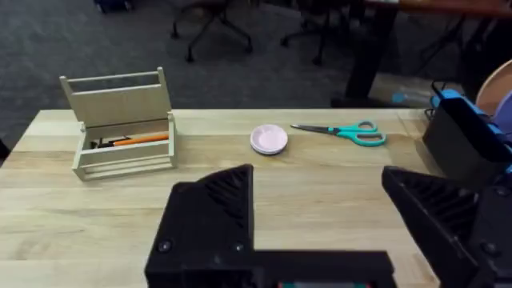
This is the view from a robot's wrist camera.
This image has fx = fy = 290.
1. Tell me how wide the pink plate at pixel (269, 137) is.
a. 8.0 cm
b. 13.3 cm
a. 8.0 cm
